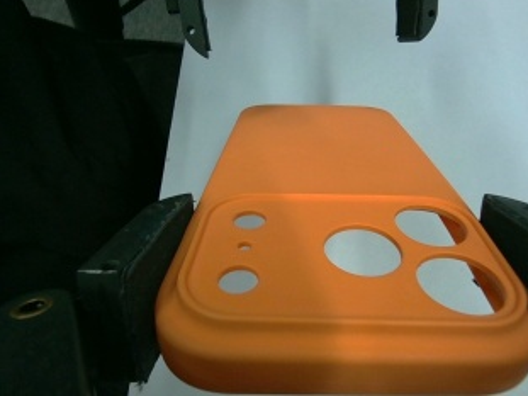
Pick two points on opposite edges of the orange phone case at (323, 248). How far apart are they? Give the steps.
Physical size ~ 6.6 cm
Endpoints: (179, 248), (497, 250)
Size in pixels = sqrt((497 - 179)**2 + (250 - 248)**2) = 318 px
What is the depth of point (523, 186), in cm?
26.6
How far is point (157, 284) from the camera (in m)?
0.07
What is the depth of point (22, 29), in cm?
27.6
